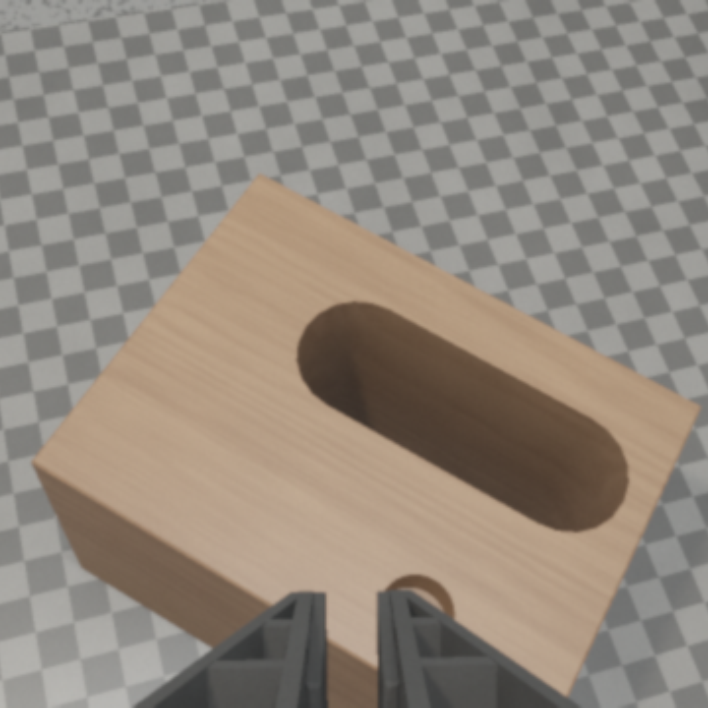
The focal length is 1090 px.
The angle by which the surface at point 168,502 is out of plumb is 90 degrees.
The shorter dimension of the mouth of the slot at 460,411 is 2.7 centimetres.
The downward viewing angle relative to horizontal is 62 degrees.
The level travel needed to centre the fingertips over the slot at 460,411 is 7.3 centimetres.
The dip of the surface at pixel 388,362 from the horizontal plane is 90 degrees.
